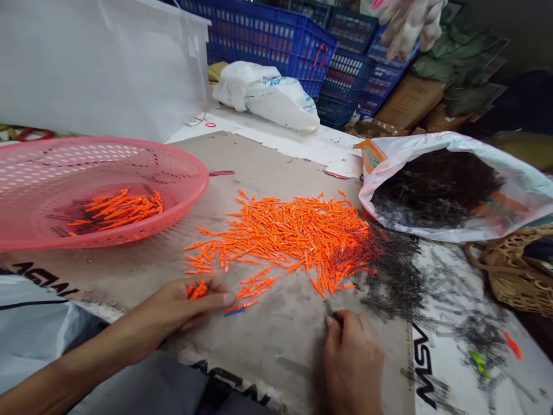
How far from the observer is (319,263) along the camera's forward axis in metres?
0.358

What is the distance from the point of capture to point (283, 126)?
0.908 metres

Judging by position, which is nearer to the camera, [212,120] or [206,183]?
[206,183]

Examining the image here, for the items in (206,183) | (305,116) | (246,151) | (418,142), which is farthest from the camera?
(305,116)

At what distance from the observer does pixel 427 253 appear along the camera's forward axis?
409mm

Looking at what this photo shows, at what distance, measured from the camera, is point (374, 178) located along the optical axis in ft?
1.263

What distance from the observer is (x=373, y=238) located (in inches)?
15.93

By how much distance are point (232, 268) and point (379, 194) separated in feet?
1.526

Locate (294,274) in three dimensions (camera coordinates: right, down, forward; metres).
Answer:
(0.035, 0.167, 0.338)

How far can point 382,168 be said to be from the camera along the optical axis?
1.207 feet

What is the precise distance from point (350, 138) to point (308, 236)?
975 mm

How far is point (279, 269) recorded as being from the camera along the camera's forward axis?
34.2cm

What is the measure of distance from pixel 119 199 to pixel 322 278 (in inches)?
17.33

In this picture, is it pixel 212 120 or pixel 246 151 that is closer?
pixel 246 151

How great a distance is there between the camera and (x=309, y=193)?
0.517 meters

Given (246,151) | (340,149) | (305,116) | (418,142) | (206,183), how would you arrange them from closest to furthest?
(206,183) < (418,142) < (246,151) < (305,116) < (340,149)

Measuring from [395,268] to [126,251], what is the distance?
50.1 cm

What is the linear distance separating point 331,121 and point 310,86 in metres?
0.837

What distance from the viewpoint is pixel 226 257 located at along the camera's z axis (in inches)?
13.62

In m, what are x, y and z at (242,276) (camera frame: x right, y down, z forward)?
(-0.057, 0.161, 0.329)

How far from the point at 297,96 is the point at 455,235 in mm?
872

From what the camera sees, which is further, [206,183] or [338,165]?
[338,165]

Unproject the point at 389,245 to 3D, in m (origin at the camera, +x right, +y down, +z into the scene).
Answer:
(0.250, 0.113, 0.374)
